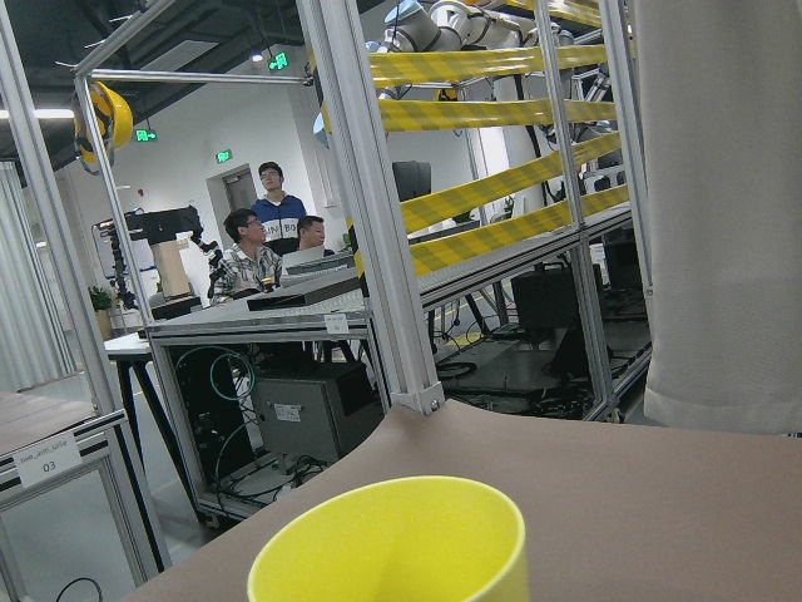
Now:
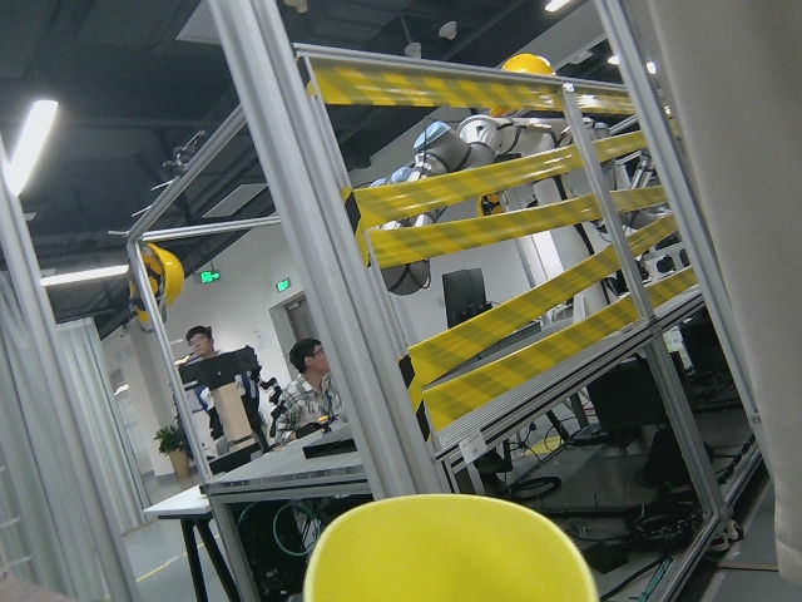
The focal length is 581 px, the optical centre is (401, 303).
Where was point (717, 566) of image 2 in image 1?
hidden
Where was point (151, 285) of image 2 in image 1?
[98, 125]
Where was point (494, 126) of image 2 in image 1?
[465, 13]
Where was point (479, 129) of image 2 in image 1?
[450, 14]
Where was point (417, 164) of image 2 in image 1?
[386, 40]
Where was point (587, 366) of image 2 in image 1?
[517, 257]
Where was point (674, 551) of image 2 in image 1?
hidden
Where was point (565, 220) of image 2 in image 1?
[519, 119]
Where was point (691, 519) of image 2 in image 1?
[583, 401]
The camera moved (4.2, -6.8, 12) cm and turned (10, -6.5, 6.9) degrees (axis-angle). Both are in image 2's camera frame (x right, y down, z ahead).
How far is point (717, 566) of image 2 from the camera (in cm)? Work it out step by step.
Match in image 1: hidden, so can't triangulate
Depth ≈ 191.5 cm
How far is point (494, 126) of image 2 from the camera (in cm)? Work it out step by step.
Match in image 1: (465, 13)
Lens distortion: small
Corrected for the turn = (465, 13) rotated by (-10, 6.5, -6.9) degrees = (498, 118)
Parallax in y = 118 - 126 = -8 px, too small to triangulate
Depth ≈ 197.1 cm
